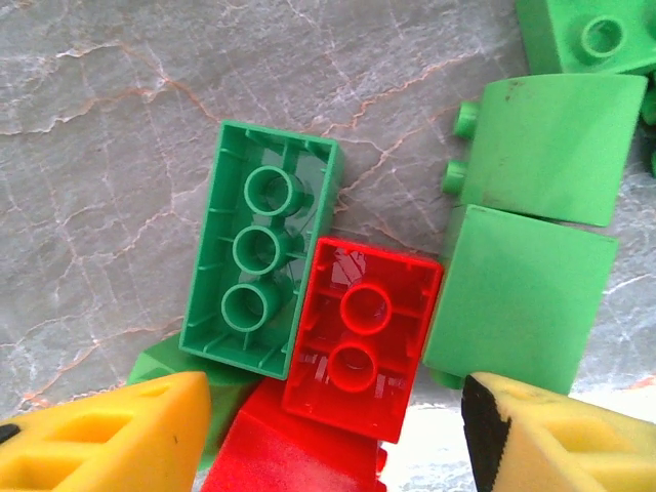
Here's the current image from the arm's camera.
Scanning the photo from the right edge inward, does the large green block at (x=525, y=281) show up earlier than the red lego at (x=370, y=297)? Yes.
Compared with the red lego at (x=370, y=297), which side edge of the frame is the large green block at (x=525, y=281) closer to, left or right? Right.
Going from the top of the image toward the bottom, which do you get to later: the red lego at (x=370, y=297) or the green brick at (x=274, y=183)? The red lego.
